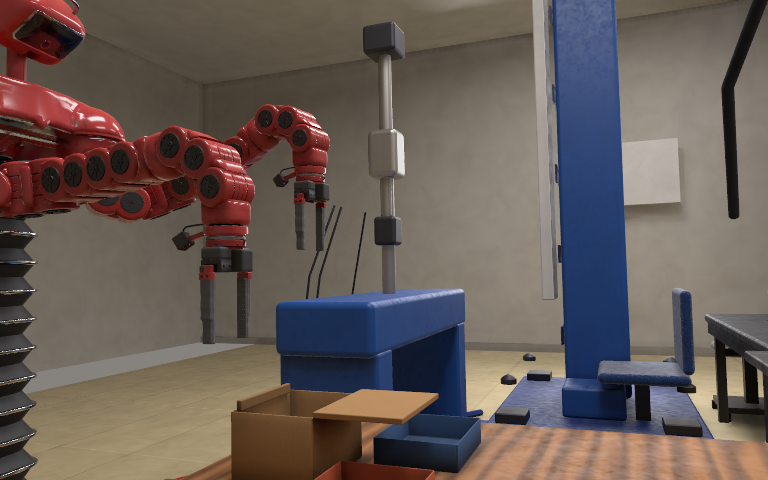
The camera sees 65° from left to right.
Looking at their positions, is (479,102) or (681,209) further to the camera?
(479,102)

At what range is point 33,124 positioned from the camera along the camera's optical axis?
1270mm

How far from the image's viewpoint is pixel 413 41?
8592 millimetres

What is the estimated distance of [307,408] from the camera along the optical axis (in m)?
1.199

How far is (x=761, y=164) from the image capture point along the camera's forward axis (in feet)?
23.969

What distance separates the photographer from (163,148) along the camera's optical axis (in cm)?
98.5

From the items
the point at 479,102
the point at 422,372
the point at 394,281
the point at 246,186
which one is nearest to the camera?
the point at 246,186

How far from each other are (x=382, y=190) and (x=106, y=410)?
3.452 m

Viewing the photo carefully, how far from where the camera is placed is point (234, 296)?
32.549 feet

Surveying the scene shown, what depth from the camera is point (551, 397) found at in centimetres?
415.6

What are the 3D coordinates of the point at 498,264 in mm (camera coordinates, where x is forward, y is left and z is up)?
(8392, -1603, -343)

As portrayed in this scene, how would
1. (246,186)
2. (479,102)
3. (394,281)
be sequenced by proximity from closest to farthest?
(246,186)
(394,281)
(479,102)

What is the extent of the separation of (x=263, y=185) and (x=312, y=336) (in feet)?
25.341

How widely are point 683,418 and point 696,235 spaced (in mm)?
4934

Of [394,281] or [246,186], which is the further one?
[394,281]

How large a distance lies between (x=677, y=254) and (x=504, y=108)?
2.995m

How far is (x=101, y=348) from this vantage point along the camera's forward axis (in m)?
8.089

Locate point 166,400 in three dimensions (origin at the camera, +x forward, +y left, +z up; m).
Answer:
(5.383, 1.953, -1.441)

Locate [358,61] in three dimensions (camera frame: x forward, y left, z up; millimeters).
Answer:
(9294, 395, 2768)

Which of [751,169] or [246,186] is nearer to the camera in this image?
[246,186]

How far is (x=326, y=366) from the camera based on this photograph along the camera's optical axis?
240.0 centimetres

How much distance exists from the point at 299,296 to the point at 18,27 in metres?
8.392

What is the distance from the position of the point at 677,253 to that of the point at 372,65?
16.697 feet
